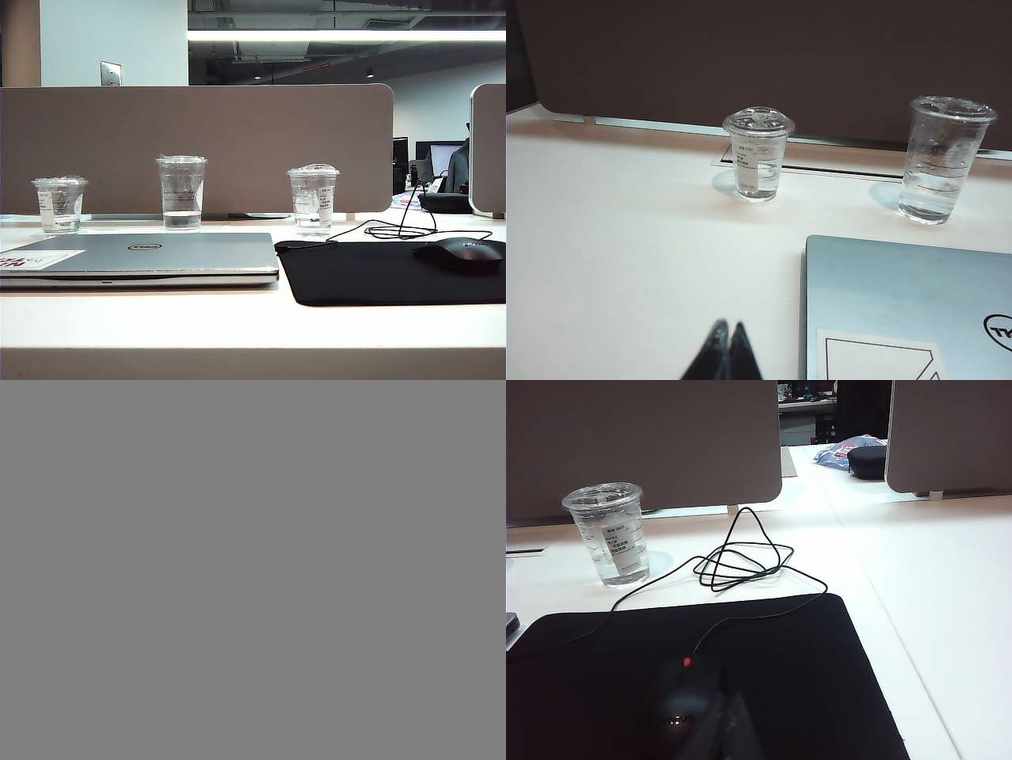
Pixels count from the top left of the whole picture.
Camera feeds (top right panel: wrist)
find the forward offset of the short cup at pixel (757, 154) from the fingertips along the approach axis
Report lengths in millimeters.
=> The axial distance from the jaws to the short cup at pixel (757, 154) is 361 mm.
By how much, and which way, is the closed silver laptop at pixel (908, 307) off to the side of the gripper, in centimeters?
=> The lateral shift required before the jaws line up with the closed silver laptop at pixel (908, 307) is 12.9 cm right.
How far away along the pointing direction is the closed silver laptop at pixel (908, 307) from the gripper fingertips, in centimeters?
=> The approach depth from the fingertips to the closed silver laptop at pixel (908, 307) is about 15.5 cm.
